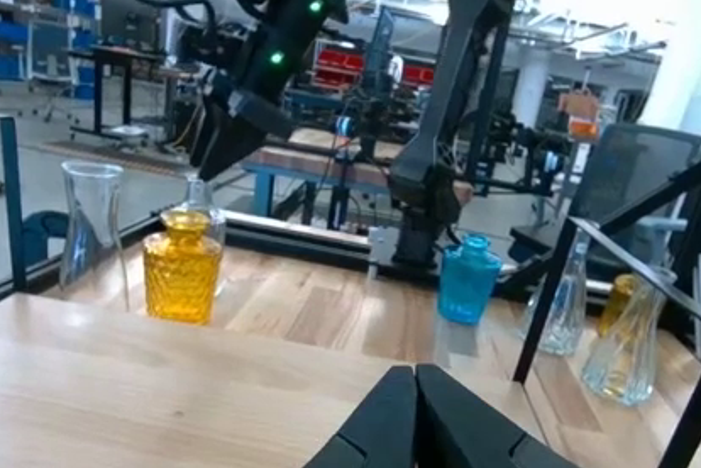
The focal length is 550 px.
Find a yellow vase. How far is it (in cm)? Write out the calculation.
Pixel: (183, 251)
Opposite edges: (144, 259), (216, 271)
Span in pixels = sqrt((216 - 144)^2 + (271 - 259)^2) = 73 px
Real span ≈ 6.6 cm
Distance = focal length * real span / span in pixels = 550 * 6.6 / 73 = 49.7 cm
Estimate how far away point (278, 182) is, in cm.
223.6
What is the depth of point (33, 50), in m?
3.99
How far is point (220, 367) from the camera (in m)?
0.38
